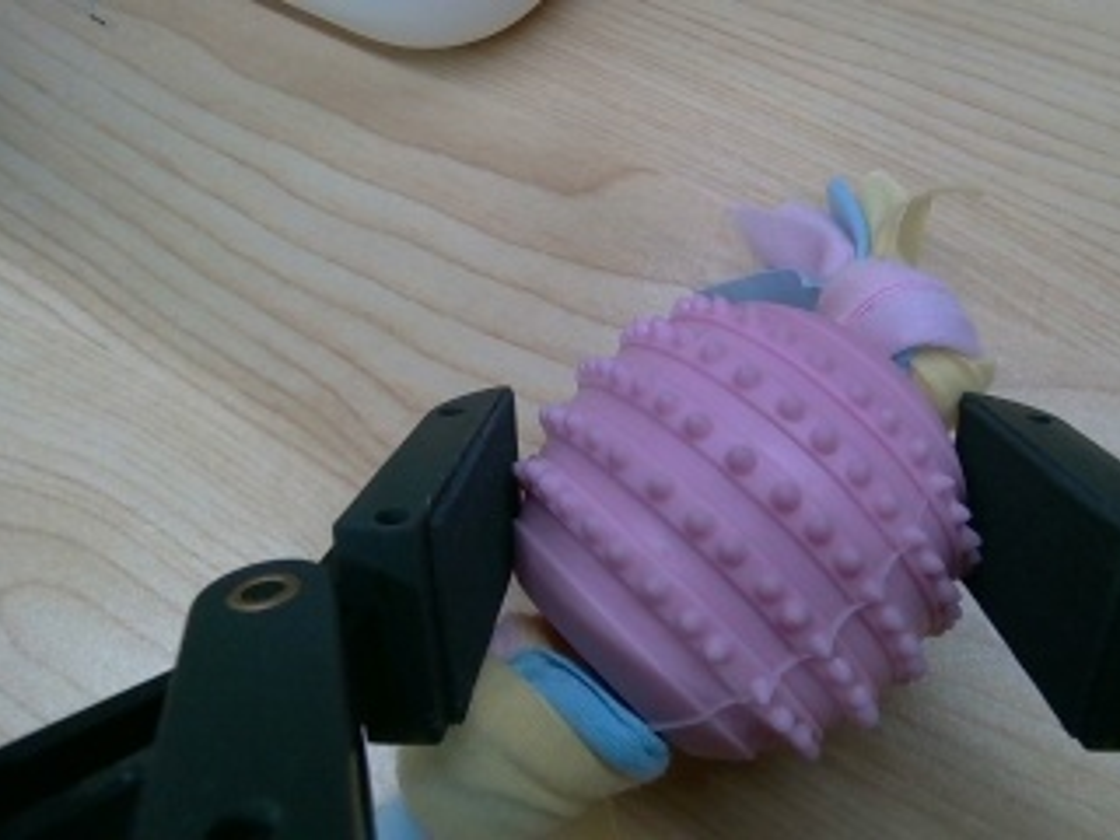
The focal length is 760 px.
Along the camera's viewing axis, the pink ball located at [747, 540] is 7.3 centimetres out.
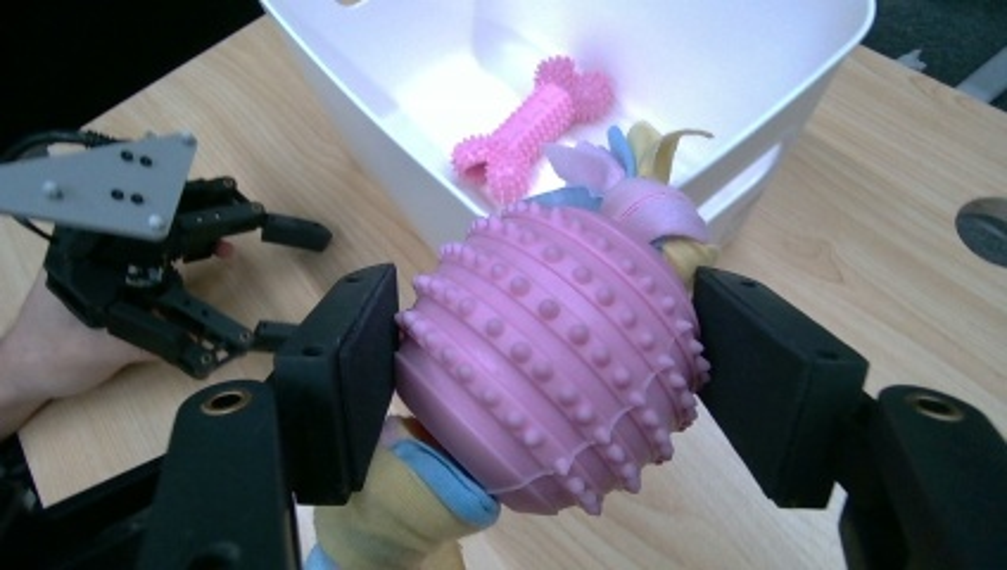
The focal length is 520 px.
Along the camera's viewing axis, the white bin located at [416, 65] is 37.8 centimetres out.
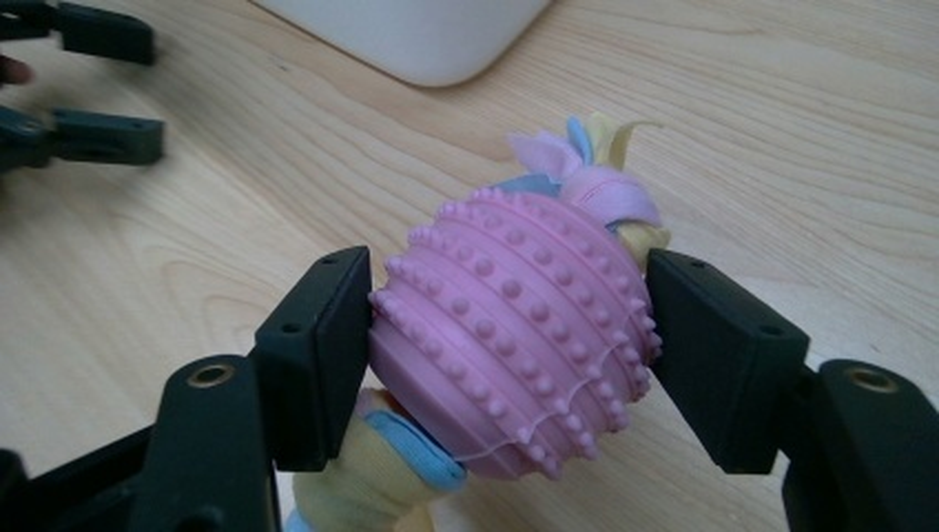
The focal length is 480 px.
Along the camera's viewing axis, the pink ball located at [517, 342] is 7.5 centimetres out.
